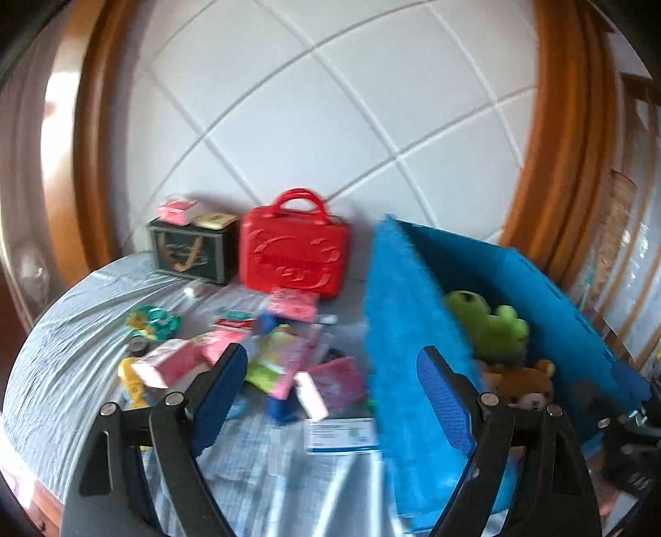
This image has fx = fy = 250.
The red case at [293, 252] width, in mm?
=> 299 millimeters.
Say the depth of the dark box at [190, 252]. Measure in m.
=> 0.662 meters.
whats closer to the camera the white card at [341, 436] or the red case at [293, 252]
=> The white card.
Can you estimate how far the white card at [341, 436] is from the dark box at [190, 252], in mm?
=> 621 millimeters.
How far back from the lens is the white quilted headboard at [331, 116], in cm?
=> 60.7 centimeters.
